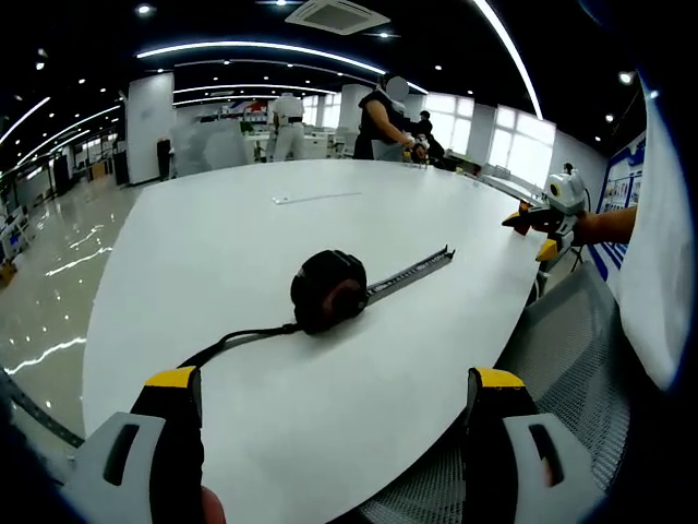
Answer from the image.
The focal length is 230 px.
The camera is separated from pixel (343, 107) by 5406 mm.
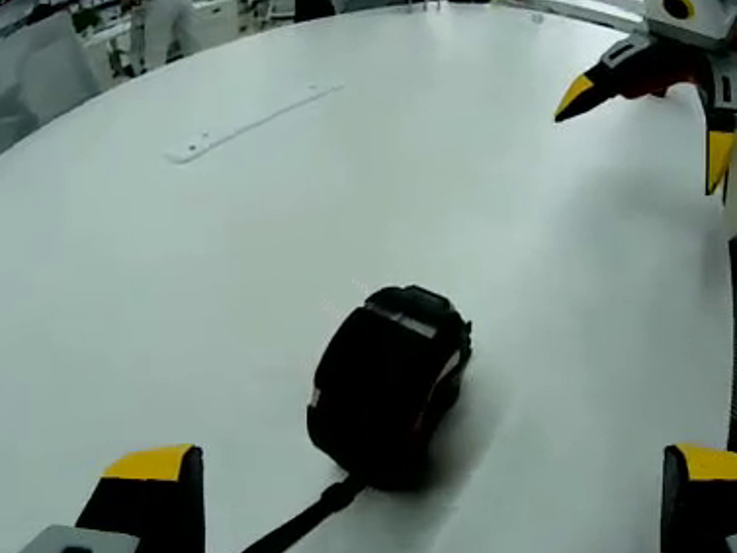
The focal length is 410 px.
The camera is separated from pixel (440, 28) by 1019 mm.
